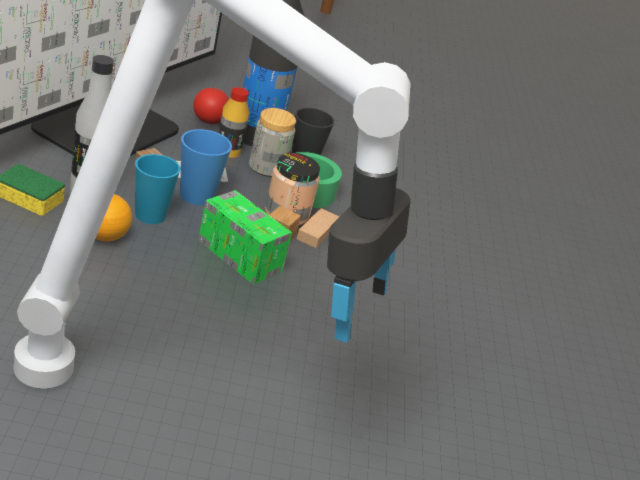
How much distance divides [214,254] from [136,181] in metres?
0.160

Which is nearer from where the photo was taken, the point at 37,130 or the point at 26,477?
the point at 26,477

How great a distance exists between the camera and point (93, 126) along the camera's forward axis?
53.42 inches

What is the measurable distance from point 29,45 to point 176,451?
656 millimetres

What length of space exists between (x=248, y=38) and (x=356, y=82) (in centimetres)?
128.0

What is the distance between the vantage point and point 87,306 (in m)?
1.241

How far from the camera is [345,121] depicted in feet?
6.129

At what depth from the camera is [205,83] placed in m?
1.865

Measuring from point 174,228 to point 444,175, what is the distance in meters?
0.586

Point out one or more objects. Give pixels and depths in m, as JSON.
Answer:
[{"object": "cup", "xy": [202, 166], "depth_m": 1.448}]

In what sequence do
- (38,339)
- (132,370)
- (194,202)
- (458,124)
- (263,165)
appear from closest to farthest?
(38,339), (132,370), (194,202), (263,165), (458,124)

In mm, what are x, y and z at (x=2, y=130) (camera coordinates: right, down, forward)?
(-478, -165, 1396)

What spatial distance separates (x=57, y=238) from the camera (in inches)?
39.49

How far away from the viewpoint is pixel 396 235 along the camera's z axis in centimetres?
97.9

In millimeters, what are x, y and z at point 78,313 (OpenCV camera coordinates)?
(-319, 97, 1226)

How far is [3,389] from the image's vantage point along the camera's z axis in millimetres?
1090

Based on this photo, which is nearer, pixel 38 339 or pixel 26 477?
pixel 26 477

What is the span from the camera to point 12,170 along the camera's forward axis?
4.604 ft
